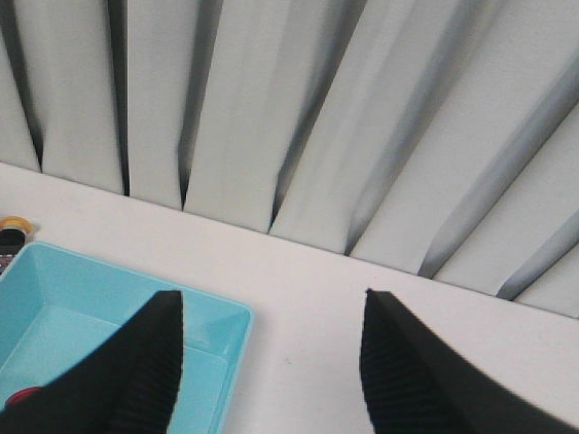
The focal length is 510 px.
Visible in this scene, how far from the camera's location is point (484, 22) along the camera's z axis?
1.551 feet

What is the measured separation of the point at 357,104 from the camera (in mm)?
507

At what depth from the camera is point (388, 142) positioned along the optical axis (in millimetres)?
579

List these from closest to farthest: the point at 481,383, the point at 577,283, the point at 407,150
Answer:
1. the point at 481,383
2. the point at 407,150
3. the point at 577,283

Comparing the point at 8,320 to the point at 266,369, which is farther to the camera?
the point at 266,369

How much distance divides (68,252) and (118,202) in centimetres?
20.3

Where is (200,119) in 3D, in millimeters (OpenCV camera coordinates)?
(-107, -116, 599)

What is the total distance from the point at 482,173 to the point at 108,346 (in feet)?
1.797

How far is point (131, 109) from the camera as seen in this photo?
1.848 ft

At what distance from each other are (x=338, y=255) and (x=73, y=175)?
383 mm

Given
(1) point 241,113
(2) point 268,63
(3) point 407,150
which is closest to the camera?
(2) point 268,63

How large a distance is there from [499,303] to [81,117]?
1.975 feet

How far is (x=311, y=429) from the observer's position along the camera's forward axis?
1.797 feet

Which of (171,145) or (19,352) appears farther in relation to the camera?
(171,145)

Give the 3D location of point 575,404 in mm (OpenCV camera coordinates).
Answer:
(353, 232, 650)

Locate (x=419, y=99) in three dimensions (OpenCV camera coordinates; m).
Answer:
(0.138, -0.126, 0.544)

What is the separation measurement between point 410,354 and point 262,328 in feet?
1.769

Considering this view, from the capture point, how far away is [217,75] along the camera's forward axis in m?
0.515

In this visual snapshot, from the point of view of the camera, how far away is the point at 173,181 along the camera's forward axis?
2.163ft

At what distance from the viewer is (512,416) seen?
0.228 feet

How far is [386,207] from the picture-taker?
633 millimetres

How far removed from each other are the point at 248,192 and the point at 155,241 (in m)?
0.139

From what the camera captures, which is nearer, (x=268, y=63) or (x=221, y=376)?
(x=268, y=63)
